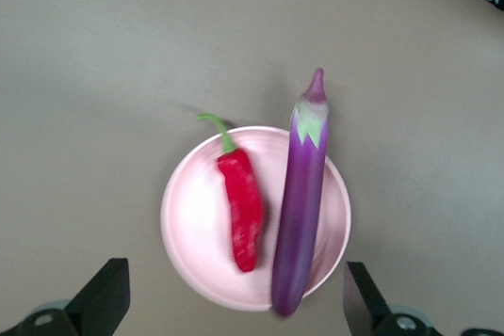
For my lab report, what is the width of the eggplant?
A) 3cm
B) 2cm
C) 6cm
A) 3cm
Does the eggplant or the pink plate sit farther from the camera?
A) the eggplant
B) the pink plate
B) the pink plate
Measure the eggplant for me, longest side.
A) 41cm
B) 24cm
B) 24cm
Say the depth of the red chili pepper.
A) 70cm
B) 36cm
C) 136cm
B) 36cm
Taking depth into account, what's the distance between the eggplant seen at x=308, y=139 and the red chili pepper seen at x=235, y=166?
A) 5cm
B) 8cm
B) 8cm
